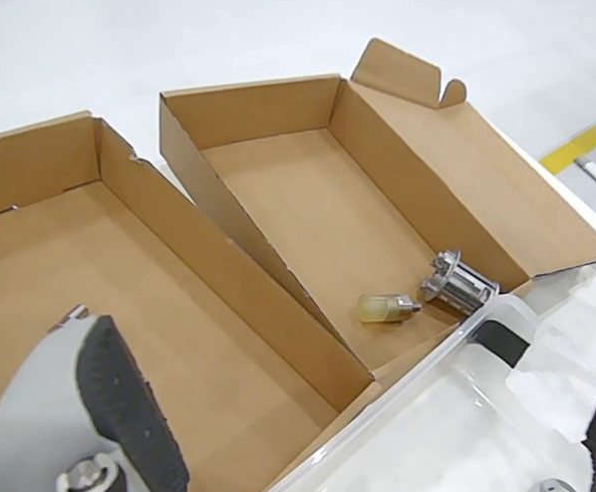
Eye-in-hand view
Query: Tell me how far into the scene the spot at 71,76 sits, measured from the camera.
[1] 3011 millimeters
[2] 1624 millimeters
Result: [2]
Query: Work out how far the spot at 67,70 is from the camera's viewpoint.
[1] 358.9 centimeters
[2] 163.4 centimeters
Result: [2]
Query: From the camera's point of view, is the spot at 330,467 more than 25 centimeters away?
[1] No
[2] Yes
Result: [2]
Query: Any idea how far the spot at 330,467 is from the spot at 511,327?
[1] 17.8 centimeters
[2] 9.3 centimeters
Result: [1]
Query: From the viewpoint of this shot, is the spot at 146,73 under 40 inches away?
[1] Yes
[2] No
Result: [2]
